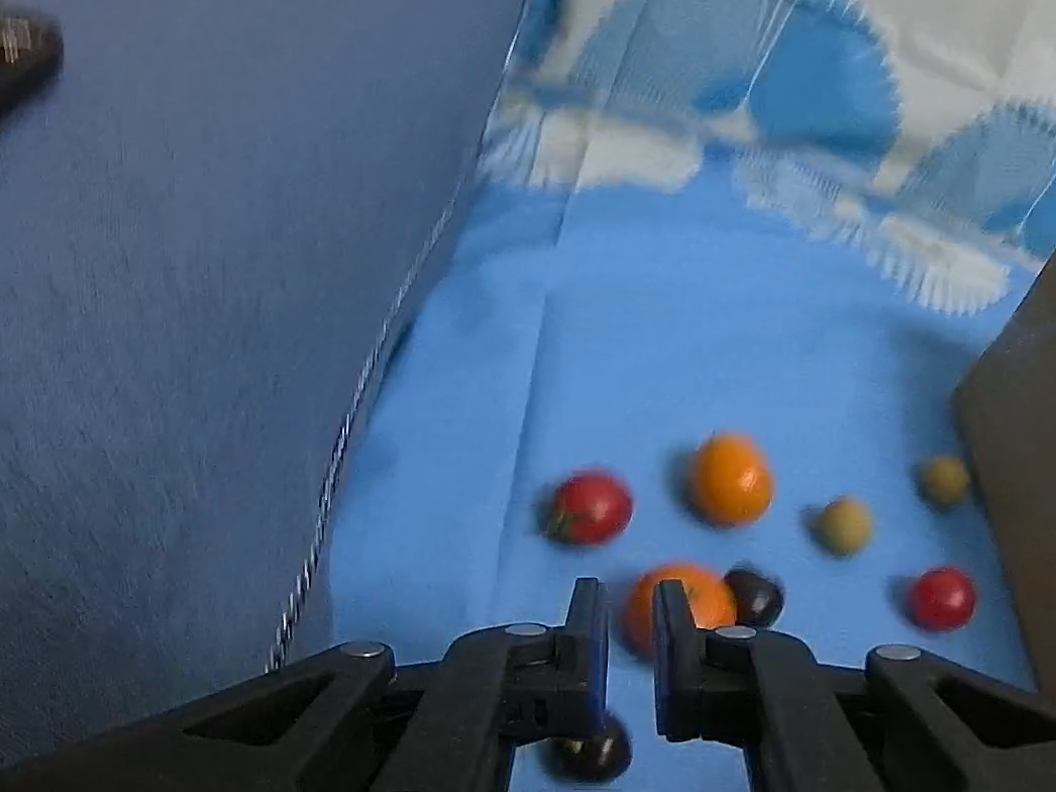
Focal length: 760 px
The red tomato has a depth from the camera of 29.0 centimetres.
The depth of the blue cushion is 12.7 centimetres.
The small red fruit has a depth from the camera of 31.8 centimetres.
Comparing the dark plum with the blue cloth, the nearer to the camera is the dark plum.
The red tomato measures 3.3 centimetres across.
